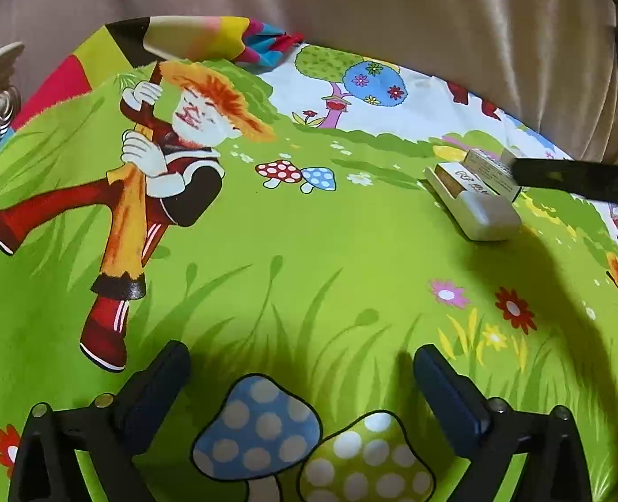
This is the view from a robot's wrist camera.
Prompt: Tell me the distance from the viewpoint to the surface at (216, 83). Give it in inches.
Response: 8.7

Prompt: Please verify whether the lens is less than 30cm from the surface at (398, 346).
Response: Yes.

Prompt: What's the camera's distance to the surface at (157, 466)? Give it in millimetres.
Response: 71

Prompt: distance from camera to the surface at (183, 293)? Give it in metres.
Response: 0.127

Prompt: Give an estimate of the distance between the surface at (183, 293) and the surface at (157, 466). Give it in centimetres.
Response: 8.6

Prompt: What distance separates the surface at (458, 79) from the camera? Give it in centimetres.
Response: 32.6

